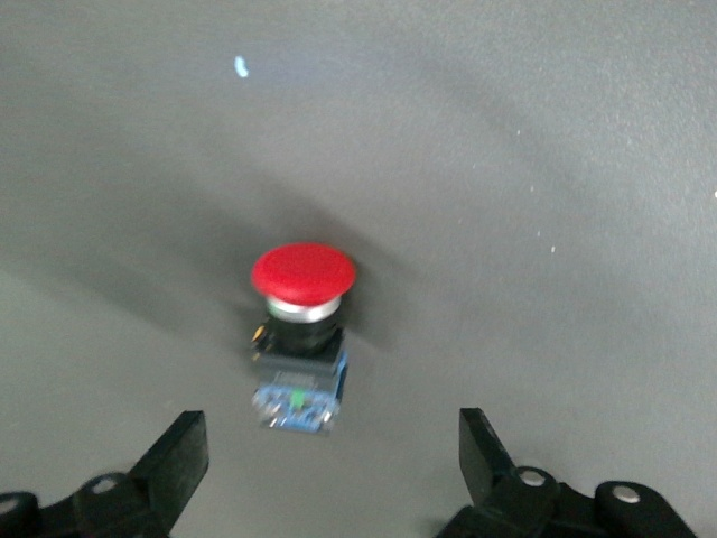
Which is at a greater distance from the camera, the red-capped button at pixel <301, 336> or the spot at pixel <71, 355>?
The spot at pixel <71, 355>.
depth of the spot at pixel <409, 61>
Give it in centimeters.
15.1 centimeters.
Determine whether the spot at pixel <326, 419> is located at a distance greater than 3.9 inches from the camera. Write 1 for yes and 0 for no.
1
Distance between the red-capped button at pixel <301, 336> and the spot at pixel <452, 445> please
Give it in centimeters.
11.1 centimeters.
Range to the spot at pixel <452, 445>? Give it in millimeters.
225 millimeters.
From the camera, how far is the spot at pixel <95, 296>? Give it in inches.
8.2 inches.
